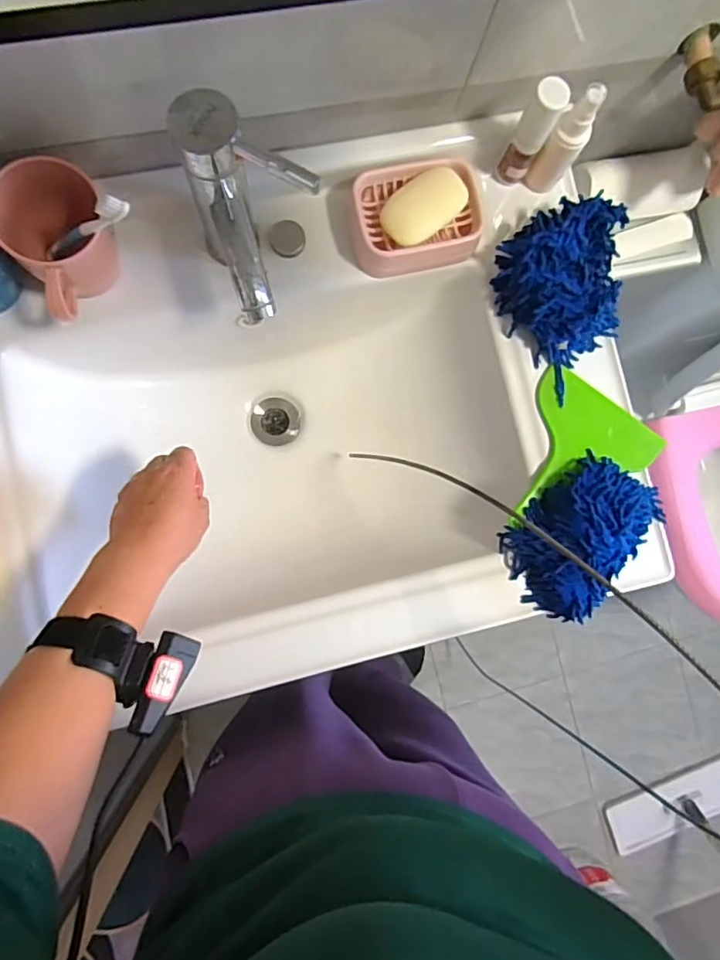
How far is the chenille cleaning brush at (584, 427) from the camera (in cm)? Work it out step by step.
Edges: (571, 200), (581, 622)
Actual size parallel to the image plane ≈ 40.5 cm
Apparent size = √((581 - 571)² + (622 - 200)²) = 422 px
Focal length ≈ 560 px
Distance from the camera = focal length × actual size / apparent size = 560 × 40.5 / 422 = 53.7 cm
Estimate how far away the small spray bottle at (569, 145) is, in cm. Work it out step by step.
Edges: (603, 84), (534, 192)
Actual size parallel to the image plane ≈ 11.8 cm
Apparent size = √((603 - 534)² + (192 - 84)²) = 128 px
Distance from the camera = focal length × actual size / apparent size = 560 × 11.8 / 128 = 51.6 cm
